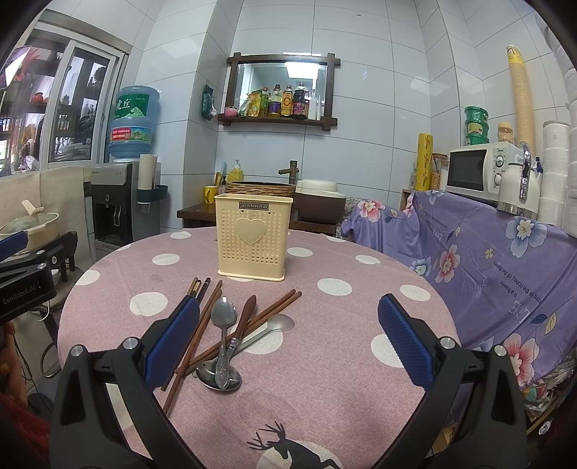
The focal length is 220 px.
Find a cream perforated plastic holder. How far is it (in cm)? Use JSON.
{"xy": [252, 238], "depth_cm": 40.2}
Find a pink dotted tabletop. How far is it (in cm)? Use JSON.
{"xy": [325, 379], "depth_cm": 19.9}
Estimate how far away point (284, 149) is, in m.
1.351
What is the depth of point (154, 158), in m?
0.853
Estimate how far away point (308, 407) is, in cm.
16.3
